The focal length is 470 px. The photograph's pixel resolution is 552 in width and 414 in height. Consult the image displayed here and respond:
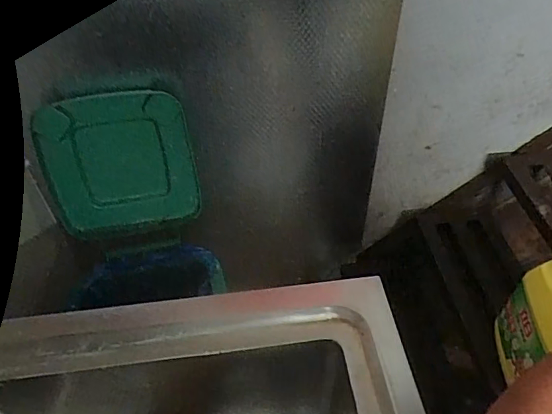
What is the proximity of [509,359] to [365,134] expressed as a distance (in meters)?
0.60

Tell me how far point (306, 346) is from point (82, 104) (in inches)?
29.65

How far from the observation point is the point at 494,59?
1.05 metres

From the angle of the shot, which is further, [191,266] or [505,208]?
[505,208]

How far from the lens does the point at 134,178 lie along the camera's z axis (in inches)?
43.94

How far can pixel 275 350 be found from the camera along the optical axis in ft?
1.92

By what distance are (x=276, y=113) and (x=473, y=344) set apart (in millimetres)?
796

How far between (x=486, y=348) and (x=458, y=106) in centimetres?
63.5

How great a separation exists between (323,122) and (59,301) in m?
0.75

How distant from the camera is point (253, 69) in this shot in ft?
3.28

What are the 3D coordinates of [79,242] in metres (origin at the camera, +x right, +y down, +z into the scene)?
(-0.457, 0.082, 1.086)

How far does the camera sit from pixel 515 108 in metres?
1.18

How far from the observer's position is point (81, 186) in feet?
3.60

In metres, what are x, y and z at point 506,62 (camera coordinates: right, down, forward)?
(0.530, -0.332, 1.071)

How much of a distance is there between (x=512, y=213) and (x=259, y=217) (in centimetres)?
71.4

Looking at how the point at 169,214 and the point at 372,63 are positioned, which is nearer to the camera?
the point at 372,63

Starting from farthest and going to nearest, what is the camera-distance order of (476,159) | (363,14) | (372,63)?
(476,159)
(372,63)
(363,14)

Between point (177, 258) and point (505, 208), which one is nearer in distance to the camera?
point (177, 258)

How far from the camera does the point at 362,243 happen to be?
1.46 meters

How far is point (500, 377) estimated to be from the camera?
1.19m

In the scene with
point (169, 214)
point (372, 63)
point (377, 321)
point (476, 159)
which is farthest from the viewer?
point (476, 159)

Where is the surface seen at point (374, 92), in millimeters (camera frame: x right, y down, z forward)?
(233, -270, 1097)

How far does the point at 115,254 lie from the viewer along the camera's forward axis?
1095 mm
